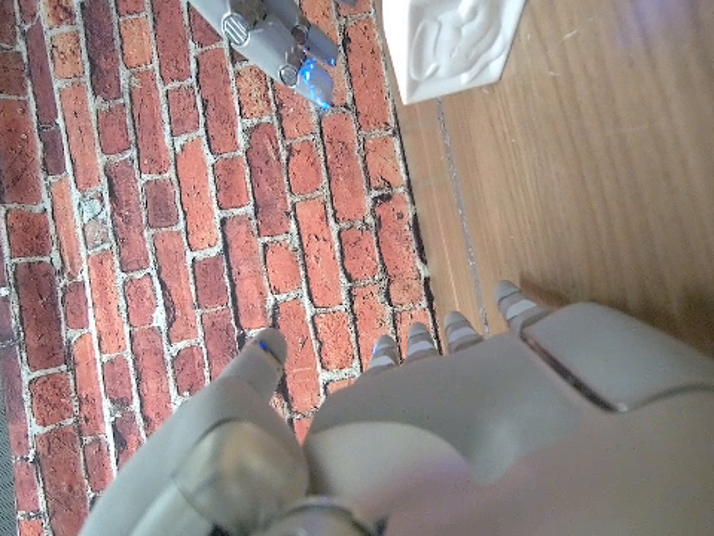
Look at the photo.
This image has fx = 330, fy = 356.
Checking: how far is pixel (354,34) from my camera right now? No need to be exact.
Answer: Approximately 60 centimeters.
Estimate the distance from the camera to pixel (455,244). No need to be exact.
Answer: The camera is 34 centimeters from pixel (455,244).
Nearer to camera: pixel (548,285), or pixel (101,454)?
Answer: The nearer one is pixel (548,285).
